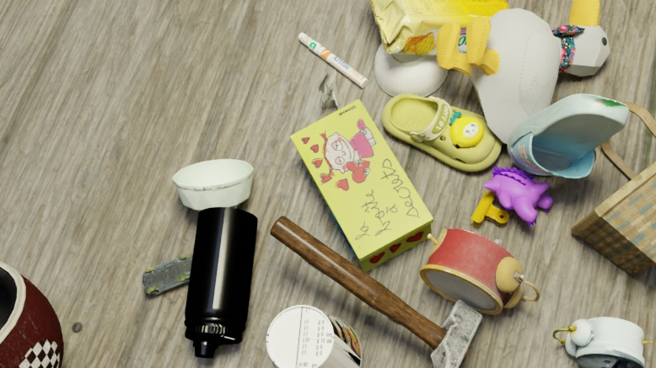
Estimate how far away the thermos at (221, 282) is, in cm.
108.0
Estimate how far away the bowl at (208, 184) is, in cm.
114.0
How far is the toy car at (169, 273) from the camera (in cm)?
112.7
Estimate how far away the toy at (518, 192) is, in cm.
108.2
